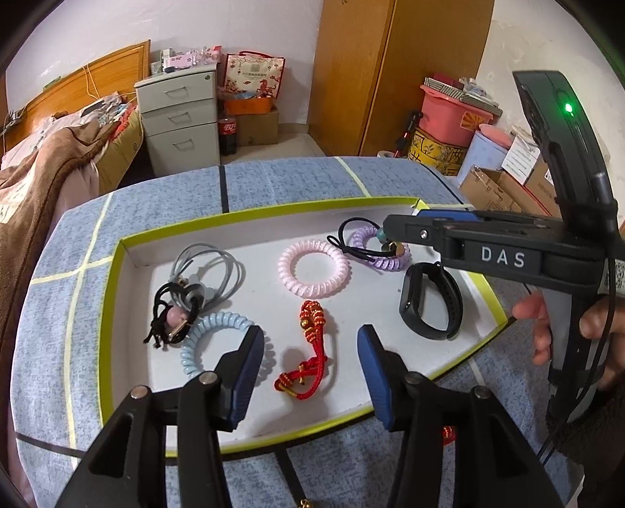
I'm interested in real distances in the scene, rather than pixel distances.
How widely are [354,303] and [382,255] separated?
4.7cm

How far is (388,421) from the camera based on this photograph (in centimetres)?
6.1

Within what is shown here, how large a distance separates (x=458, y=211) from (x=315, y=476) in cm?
20.3

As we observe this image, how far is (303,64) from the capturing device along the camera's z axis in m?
1.246

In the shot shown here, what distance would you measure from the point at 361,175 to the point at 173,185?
0.753 feet

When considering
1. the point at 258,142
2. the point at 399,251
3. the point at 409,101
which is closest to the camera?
the point at 399,251

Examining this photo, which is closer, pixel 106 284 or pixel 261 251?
pixel 106 284

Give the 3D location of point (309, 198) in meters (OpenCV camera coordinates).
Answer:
(-0.003, -0.058, 0.246)

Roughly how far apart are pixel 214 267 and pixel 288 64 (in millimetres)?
1633

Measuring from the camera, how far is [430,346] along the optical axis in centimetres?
15.4

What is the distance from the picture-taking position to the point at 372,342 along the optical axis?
0.325ft

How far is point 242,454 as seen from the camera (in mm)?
95

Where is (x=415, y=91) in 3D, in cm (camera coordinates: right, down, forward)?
(42.9, -68.8, 78.3)

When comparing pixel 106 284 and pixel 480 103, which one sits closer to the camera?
pixel 106 284

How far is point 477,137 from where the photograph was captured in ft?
2.322

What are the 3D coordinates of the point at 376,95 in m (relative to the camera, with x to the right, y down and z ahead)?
(0.255, -0.637, 0.795)

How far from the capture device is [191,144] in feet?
3.406

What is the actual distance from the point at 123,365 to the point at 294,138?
5.558 feet

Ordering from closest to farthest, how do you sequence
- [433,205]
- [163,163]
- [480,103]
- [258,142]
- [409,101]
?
[433,205]
[480,103]
[409,101]
[163,163]
[258,142]

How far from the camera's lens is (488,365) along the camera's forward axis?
0.146 metres

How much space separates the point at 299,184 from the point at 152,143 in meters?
1.135

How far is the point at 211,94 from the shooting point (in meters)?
0.872
